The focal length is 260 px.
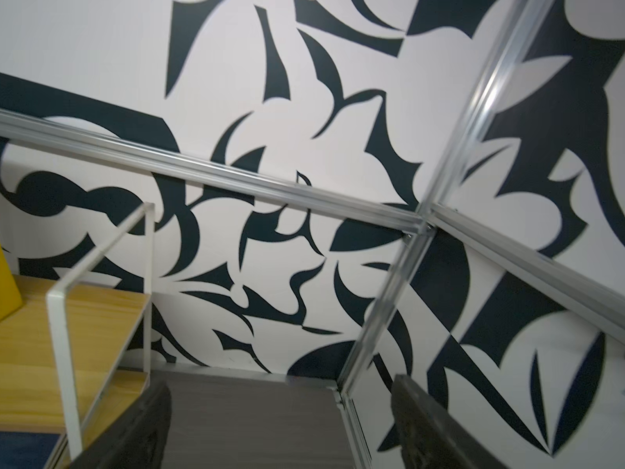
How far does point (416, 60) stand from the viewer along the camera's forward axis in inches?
17.07

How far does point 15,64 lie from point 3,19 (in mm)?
48

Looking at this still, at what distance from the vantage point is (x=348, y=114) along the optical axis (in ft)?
1.457

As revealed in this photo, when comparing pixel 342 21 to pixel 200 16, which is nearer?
pixel 200 16

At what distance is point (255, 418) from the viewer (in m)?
0.511

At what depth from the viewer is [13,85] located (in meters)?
0.329

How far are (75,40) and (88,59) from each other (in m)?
0.024

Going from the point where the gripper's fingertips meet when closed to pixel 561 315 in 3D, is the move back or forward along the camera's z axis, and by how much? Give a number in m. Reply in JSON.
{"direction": "forward", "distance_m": 0.233}

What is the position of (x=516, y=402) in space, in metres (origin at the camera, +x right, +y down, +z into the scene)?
(0.245, 0.191, 0.348)

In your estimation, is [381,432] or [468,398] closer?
[468,398]

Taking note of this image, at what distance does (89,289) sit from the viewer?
0.370m

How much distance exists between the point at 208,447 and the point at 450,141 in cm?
65.5

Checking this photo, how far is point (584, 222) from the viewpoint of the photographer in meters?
0.321

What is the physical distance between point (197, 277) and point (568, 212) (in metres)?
0.564

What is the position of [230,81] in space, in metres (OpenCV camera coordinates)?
(-0.127, -0.217, 0.389)

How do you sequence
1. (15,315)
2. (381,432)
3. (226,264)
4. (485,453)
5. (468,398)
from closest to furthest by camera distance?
(485,453) < (15,315) < (468,398) < (226,264) < (381,432)

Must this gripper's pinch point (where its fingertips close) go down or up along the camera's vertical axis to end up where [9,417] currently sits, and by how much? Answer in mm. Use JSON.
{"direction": "down", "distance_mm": 111}

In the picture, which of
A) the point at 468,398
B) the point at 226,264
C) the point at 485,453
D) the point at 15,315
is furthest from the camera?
the point at 226,264

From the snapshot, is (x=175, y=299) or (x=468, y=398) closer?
(x=468, y=398)

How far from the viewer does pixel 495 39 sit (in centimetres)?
44.5

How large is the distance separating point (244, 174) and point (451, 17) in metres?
0.382

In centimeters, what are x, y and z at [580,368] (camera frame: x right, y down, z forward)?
(27.3, 12.9, 30.3)

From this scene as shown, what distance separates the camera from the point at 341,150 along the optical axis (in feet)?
1.528

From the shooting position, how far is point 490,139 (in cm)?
45.5

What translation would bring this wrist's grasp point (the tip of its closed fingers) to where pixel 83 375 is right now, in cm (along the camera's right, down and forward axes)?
(-24.9, 9.9, 17.6)

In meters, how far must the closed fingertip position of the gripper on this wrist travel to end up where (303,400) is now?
0.572

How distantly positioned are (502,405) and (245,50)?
1.863 feet
